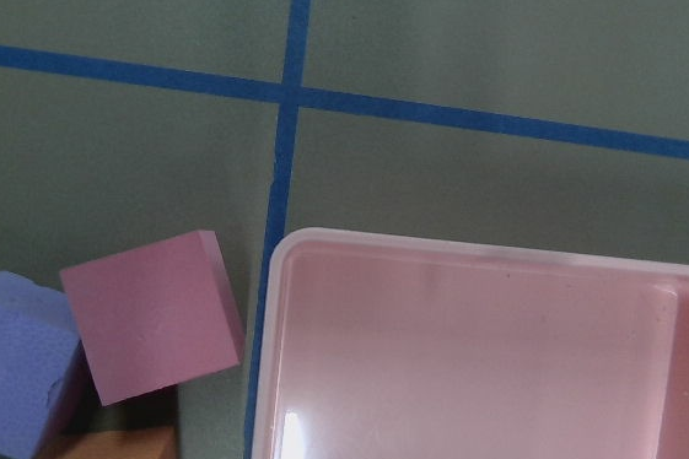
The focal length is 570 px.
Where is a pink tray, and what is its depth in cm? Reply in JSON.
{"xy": [474, 405], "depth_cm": 31.3}
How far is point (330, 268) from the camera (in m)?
0.300
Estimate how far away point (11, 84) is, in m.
0.279
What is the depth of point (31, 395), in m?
0.236
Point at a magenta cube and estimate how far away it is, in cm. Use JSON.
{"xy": [155, 311], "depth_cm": 23.7}
